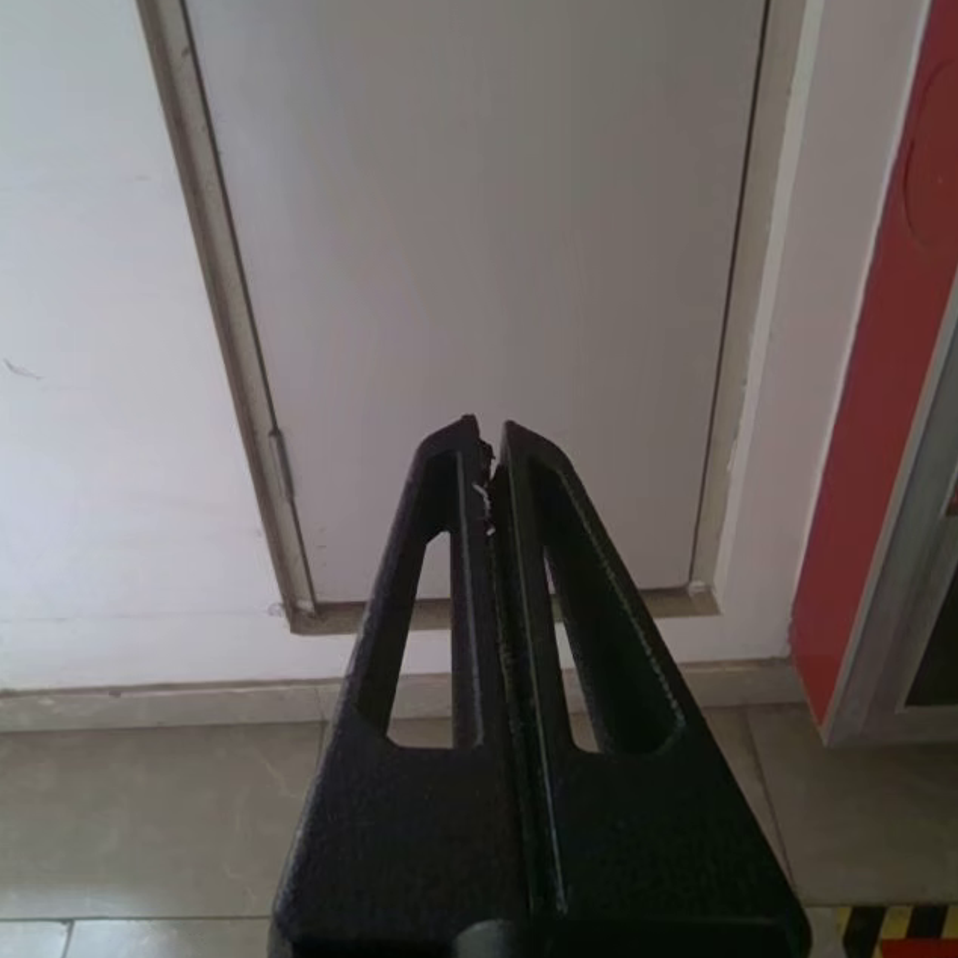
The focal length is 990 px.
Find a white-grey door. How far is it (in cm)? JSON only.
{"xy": [491, 244], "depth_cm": 95.7}
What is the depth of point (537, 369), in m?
1.048
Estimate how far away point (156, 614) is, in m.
1.267
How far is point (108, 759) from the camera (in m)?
1.348
